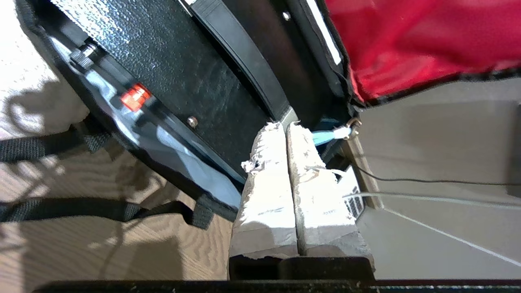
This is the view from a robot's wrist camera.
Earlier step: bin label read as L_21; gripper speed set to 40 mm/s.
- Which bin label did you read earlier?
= The bin label I read was L_21.
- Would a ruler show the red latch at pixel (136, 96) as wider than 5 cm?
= No.
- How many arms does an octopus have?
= Eight
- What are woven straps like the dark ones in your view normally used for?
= Carrying or securing things
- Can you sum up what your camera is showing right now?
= My gripper's pale, worn fingers are in front of a black case-like item with dark straps, with red material at the upper right and a wood-look surface below.
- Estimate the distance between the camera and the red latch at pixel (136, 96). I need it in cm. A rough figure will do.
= 23
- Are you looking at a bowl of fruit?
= No, there isn't one.
